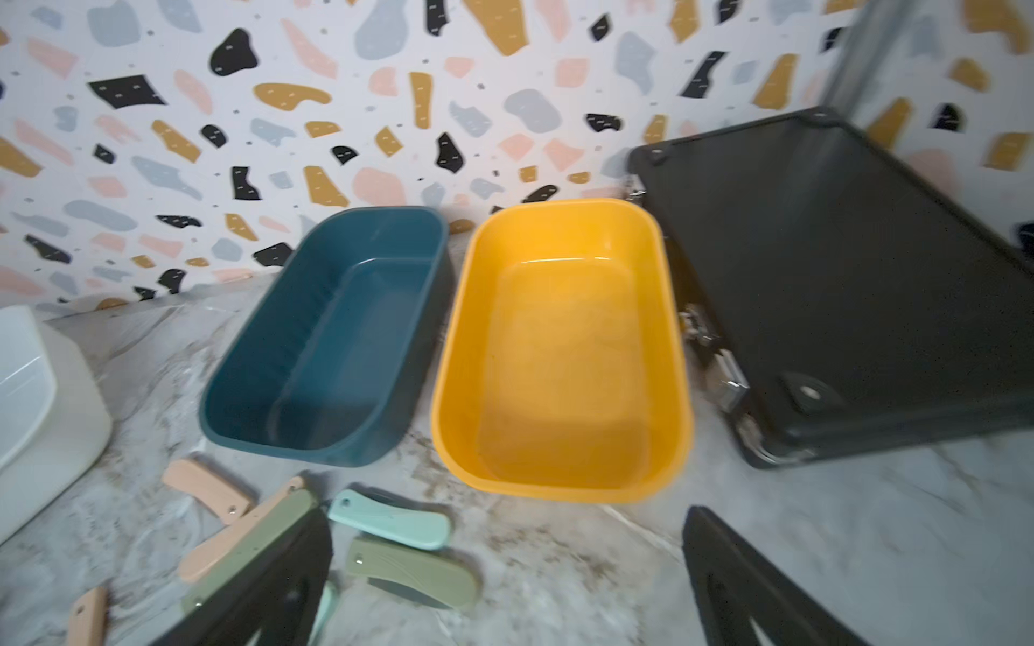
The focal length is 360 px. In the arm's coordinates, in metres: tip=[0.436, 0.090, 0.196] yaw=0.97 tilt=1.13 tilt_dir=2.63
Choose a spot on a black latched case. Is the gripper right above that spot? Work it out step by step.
Black latched case: pixel (839, 280)
Where the gripper would land: (563, 584)
Error right in the picture ≈ 0.208 m
Error up in the picture ≈ 0.158 m
Picture right, in the arm's axes = (cos(yaw), sin(yaw)) = (cos(0.97), sin(0.97)) = (0.565, 0.825)
Picture up, in the arm's axes = (-sin(yaw), cos(yaw)) = (-0.825, 0.565)
Move = error right · picture right + error up · picture up = 0.208 · (0.565, 0.825) + 0.158 · (-0.825, 0.565) = (-0.013, 0.261) m
Target = tip + move = (0.436, 0.090) + (-0.013, 0.261) = (0.423, 0.351) m
Distance to move = √((-0.013)² + 0.261²) = 0.261 m
Lined up (within 0.02 m)? 0.261 ≥ 0.02, so no
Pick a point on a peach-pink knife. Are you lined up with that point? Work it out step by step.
Peach-pink knife: pixel (206, 489)
Where the gripper would land: (563, 584)
Error right in the picture ≈ -0.287 m
Error up in the picture ≈ 0.062 m
Picture right, in the arm's axes = (cos(yaw), sin(yaw)) = (cos(0.97), sin(0.97)) = (0.565, 0.825)
Picture up, in the arm's axes = (-sin(yaw), cos(yaw)) = (-0.825, 0.565)
Move = error right · picture right + error up · picture up = -0.287 · (0.565, 0.825) + 0.062 · (-0.825, 0.565) = (-0.213, -0.202) m
Target = tip + move = (0.436, 0.090) + (-0.213, -0.202) = (0.223, -0.112) m
Distance to move = √((-0.213)² + (-0.202)²) = 0.294 m
Lined up (within 0.02 m)? 0.294 ≥ 0.02, so no
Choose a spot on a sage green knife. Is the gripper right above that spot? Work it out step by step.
Sage green knife: pixel (411, 571)
Where the gripper would land: (563, 584)
Error right in the picture ≈ -0.100 m
Error up in the picture ≈ 0.006 m
Picture right, in the arm's axes = (cos(yaw), sin(yaw)) = (cos(0.97), sin(0.97)) = (0.565, 0.825)
Picture up, in the arm's axes = (-sin(yaw), cos(yaw)) = (-0.825, 0.565)
Move = error right · picture right + error up · picture up = -0.100 · (0.565, 0.825) + 0.006 · (-0.825, 0.565) = (-0.061, -0.079) m
Target = tip + move = (0.436, 0.090) + (-0.061, -0.079) = (0.375, 0.011) m
Distance to move = √((-0.061)² + (-0.079)²) = 0.100 m
Lined up (within 0.02 m)? 0.100 ≥ 0.02, so no
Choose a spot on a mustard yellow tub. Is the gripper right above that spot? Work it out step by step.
Mustard yellow tub: pixel (559, 358)
Where the gripper would land: (563, 584)
Error right in the picture ≈ 0.010 m
Error up in the picture ≈ 0.152 m
Picture right, in the arm's axes = (cos(yaw), sin(yaw)) = (cos(0.97), sin(0.97)) = (0.565, 0.825)
Picture up, in the arm's axes = (-sin(yaw), cos(yaw)) = (-0.825, 0.565)
Move = error right · picture right + error up · picture up = 0.010 · (0.565, 0.825) + 0.152 · (-0.825, 0.565) = (-0.120, 0.094) m
Target = tip + move = (0.436, 0.090) + (-0.120, 0.094) = (0.316, 0.184) m
Distance to move = √((-0.120)² + 0.094²) = 0.152 m
Lined up (within 0.02 m)? 0.152 ≥ 0.02, so no
